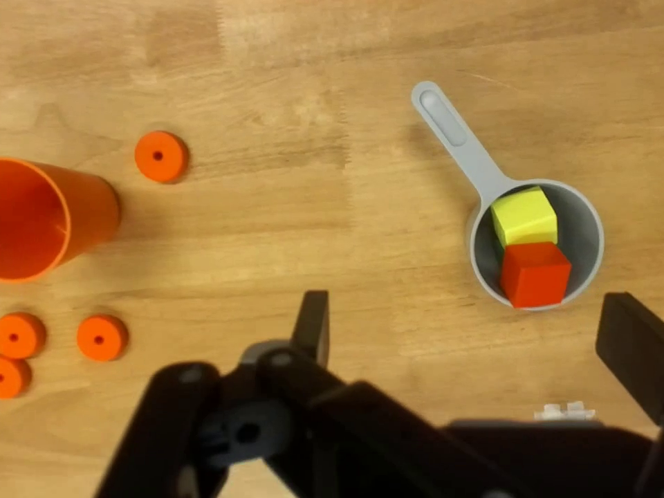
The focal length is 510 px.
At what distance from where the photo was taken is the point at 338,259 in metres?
0.392

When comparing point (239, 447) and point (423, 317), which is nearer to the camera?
point (239, 447)

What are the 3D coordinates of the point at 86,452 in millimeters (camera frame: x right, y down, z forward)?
(-205, 171, 441)

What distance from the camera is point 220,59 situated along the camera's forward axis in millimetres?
376

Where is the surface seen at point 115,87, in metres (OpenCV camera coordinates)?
(-0.158, -0.119, 0.386)

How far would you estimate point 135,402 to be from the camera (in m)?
0.429

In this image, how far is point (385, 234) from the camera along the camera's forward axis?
386mm

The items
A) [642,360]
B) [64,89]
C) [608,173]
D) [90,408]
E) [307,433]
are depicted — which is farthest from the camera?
[90,408]

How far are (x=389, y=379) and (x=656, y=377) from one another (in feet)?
0.961

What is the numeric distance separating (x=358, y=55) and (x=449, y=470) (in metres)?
0.340

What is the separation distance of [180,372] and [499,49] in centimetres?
33.5

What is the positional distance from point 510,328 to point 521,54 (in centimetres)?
20.4

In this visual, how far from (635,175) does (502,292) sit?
0.462 feet

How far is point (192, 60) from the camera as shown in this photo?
0.378 metres

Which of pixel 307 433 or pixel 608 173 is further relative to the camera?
pixel 608 173

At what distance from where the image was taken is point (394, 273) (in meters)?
0.390

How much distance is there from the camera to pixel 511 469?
81 mm

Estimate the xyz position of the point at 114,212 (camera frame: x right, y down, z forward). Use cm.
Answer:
(-16.1, -2.7, 39.0)

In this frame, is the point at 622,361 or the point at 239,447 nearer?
the point at 239,447

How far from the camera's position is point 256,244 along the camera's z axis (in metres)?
0.396

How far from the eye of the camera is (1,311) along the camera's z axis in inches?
16.73

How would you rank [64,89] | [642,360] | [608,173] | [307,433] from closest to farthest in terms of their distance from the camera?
[307,433], [642,360], [608,173], [64,89]

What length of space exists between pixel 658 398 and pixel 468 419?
30.1cm
